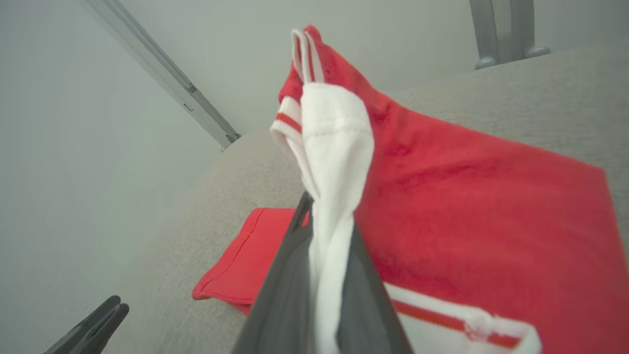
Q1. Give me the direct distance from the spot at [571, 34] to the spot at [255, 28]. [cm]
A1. 70.2 centimeters

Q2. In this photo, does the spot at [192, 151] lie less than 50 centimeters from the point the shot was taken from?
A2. nope

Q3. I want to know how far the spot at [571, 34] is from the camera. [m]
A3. 0.402 meters

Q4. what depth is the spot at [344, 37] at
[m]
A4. 0.595 meters

